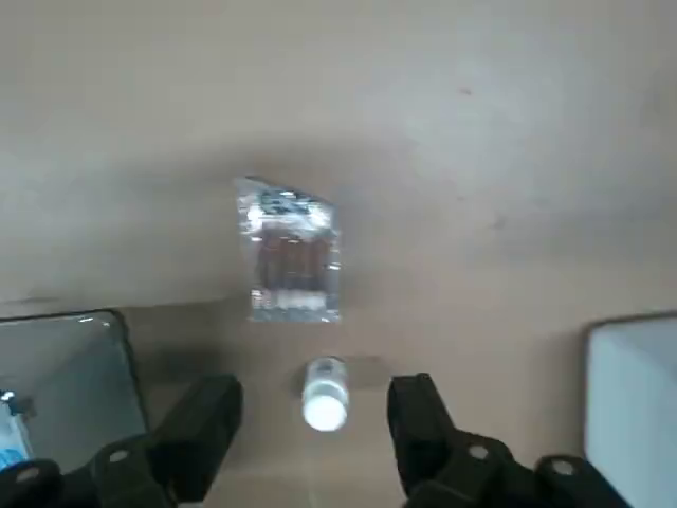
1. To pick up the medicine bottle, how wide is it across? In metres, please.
0.036
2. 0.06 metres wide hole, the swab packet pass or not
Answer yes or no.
No
